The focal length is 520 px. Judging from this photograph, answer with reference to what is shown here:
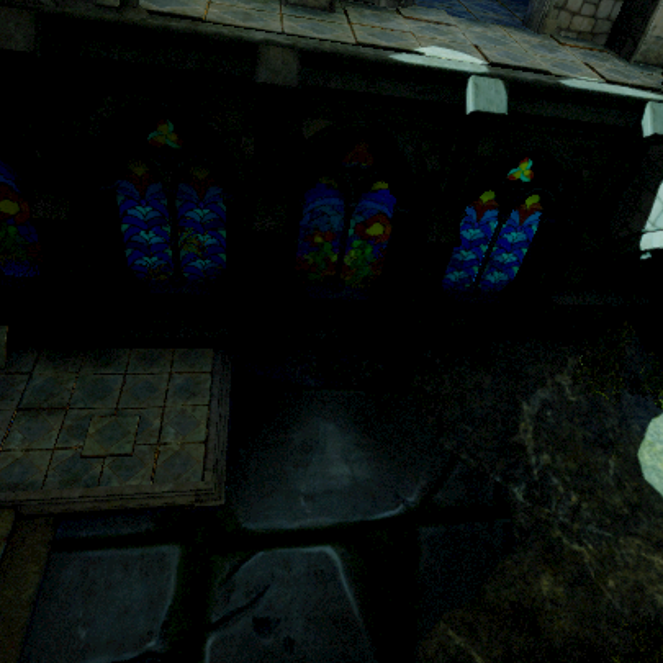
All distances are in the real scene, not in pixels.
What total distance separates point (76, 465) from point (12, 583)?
1.77m

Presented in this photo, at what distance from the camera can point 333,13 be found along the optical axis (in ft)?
27.6

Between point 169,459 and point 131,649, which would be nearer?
point 131,649

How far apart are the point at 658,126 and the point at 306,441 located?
27.4 feet

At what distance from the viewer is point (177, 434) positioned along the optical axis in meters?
9.81

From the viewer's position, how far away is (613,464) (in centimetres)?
1038

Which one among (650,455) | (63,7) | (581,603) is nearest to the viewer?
(63,7)

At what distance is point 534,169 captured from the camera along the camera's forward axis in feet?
31.3

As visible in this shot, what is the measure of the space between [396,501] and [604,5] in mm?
10402

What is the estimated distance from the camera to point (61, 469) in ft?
30.1

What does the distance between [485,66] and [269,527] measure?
825cm

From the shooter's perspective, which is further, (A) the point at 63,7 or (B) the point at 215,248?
(B) the point at 215,248

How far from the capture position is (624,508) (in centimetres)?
982

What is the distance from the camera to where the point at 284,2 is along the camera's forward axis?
27.0 feet

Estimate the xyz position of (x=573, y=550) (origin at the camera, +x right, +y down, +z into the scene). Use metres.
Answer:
(4.36, 3.88, 9.22)

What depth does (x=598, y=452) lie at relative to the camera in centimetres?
1047

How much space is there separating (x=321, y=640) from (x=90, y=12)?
9.15 m

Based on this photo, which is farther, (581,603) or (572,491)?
(572,491)

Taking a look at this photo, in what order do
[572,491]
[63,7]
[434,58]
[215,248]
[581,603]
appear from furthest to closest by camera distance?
1. [215,248]
2. [572,491]
3. [581,603]
4. [434,58]
5. [63,7]

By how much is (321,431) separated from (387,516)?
206 cm

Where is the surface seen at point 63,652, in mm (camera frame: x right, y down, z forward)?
(-3518, 4244, 7729)

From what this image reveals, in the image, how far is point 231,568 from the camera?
8.63 metres

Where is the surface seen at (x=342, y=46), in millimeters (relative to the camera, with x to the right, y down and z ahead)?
(191, -4126, 7306)
